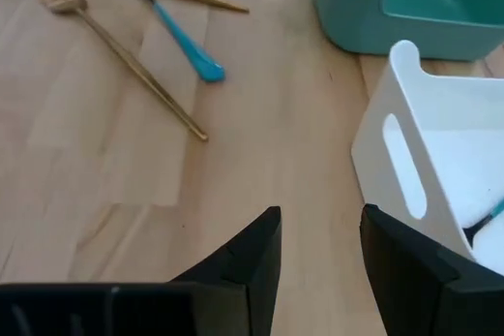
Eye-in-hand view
From the wrist camera's point of view, how high or low is the gold fork seen at (123, 53) relative to the gripper's aim, in meters? Leave out the unit. Count up as positive.
Answer: 0.051
Work out how far left or right the gold fork seen at (123, 53) is from the claw. In meters, please. Leave out the unit. Use signs: + is left.
Answer: 0.140
Teleop check — nudging the hand 0.075 m forward, would it still be short of the gold fork seen at (123, 53)?
Answer: yes
